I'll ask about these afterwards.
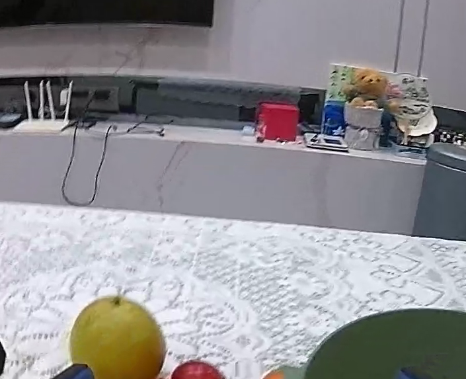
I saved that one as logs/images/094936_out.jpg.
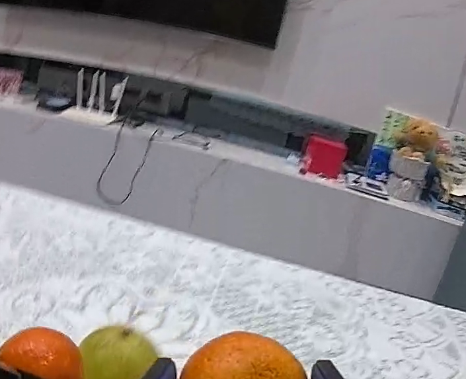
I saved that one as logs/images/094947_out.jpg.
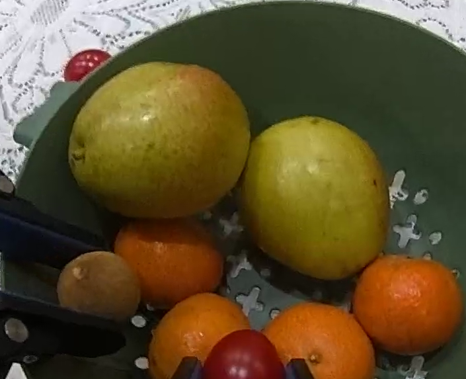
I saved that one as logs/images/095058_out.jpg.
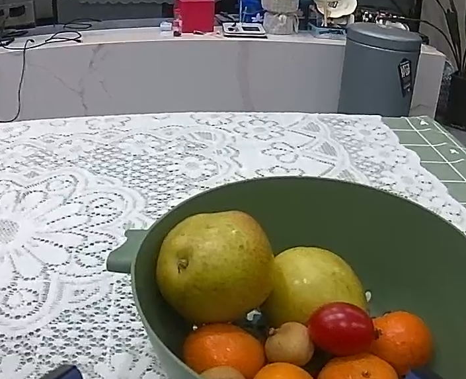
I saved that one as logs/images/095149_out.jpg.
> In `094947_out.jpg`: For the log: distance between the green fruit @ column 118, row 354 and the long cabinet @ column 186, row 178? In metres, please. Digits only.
1.42
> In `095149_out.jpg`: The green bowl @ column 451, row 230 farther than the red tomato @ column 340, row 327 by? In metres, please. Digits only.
0.04
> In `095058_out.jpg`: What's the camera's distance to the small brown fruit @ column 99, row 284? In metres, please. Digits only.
0.15
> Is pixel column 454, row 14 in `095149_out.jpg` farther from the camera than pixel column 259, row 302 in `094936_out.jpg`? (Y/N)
Y
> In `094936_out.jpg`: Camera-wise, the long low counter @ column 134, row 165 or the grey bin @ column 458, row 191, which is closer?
grey bin
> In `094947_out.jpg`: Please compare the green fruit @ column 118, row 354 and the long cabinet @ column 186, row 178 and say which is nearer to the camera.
green fruit
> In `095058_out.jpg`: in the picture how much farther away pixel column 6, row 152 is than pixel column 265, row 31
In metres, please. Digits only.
0.08
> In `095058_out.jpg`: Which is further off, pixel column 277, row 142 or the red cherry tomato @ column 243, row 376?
pixel column 277, row 142
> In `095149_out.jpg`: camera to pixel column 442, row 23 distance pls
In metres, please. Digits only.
1.87
